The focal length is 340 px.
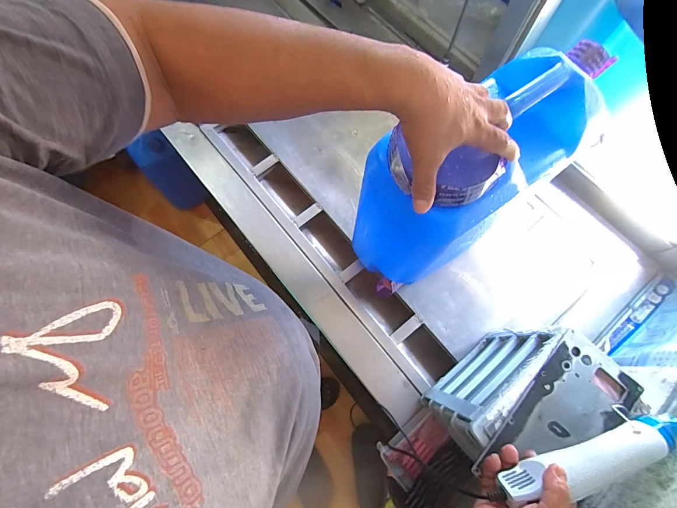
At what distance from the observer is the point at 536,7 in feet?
2.324

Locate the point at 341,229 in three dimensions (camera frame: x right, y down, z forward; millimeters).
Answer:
(8, -58, 808)

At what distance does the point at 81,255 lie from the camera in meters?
0.206

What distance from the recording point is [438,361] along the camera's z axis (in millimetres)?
826

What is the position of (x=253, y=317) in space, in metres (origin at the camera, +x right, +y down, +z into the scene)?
(-0.089, 0.066, 0.351)

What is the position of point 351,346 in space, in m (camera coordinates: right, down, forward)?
(0.028, 0.205, 0.746)

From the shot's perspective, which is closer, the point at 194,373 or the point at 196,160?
the point at 194,373

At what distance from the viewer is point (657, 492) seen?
1.243 ft

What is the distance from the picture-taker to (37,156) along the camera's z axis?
0.670ft

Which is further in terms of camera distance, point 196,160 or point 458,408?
point 196,160

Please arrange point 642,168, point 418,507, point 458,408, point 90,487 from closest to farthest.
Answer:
1. point 90,487
2. point 458,408
3. point 418,507
4. point 642,168

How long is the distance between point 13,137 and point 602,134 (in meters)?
1.010

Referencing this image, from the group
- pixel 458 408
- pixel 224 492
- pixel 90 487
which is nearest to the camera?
pixel 90 487

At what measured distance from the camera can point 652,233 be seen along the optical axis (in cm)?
79.1

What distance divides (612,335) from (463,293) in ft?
1.112

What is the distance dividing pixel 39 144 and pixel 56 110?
0.023 m

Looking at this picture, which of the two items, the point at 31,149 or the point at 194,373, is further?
the point at 194,373

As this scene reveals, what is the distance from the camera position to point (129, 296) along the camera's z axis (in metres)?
0.220

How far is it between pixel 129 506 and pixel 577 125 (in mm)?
580

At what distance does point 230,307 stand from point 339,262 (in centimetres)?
50.0

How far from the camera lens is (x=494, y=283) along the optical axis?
2.607ft

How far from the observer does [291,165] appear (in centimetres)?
86.6

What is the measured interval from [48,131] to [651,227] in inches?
42.28
